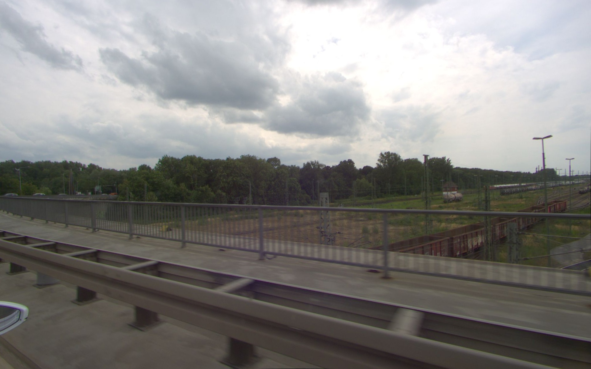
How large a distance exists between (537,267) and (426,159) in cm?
2408

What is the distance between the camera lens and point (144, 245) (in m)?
7.20

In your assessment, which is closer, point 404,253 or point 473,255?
point 404,253

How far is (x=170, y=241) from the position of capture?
7619 millimetres

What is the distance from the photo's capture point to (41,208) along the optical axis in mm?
13303

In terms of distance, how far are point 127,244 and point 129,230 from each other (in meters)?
1.46

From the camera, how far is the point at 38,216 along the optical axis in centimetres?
1401

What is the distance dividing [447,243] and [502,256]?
6563 mm

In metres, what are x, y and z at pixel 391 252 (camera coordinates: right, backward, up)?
(8.96, -28.20, -5.63)

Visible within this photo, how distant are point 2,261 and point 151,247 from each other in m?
2.64

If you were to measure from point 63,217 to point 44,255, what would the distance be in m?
9.30

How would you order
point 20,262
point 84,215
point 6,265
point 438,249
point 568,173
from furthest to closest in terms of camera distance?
point 568,173, point 438,249, point 84,215, point 6,265, point 20,262

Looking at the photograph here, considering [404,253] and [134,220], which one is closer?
[134,220]

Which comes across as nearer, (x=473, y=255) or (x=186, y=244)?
(x=186, y=244)

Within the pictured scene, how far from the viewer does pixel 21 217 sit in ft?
47.6

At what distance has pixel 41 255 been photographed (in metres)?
4.09

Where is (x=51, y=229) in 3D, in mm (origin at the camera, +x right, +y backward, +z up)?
(-8359, -10329, -1281)

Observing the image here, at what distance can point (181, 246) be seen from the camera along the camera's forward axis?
6.94m

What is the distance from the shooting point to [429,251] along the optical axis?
32255 mm

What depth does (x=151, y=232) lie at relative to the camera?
9.14 metres

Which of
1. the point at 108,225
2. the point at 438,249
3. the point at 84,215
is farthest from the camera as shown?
the point at 438,249

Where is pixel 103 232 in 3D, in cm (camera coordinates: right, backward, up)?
(-586, -921, -124)

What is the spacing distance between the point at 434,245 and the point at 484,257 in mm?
11858
